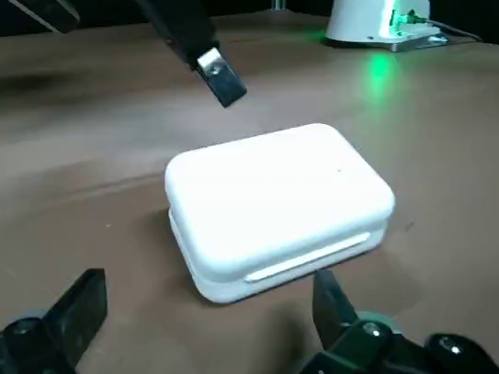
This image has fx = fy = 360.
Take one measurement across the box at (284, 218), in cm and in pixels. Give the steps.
True span ≈ 7.6 cm
Edge pixels: (255, 137), (305, 274)
Span in the image = √((305 − 255)² + (274 − 137)²) = 146 px
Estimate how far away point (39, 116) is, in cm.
41.8
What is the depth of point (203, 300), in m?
0.172
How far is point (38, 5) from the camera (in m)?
0.284
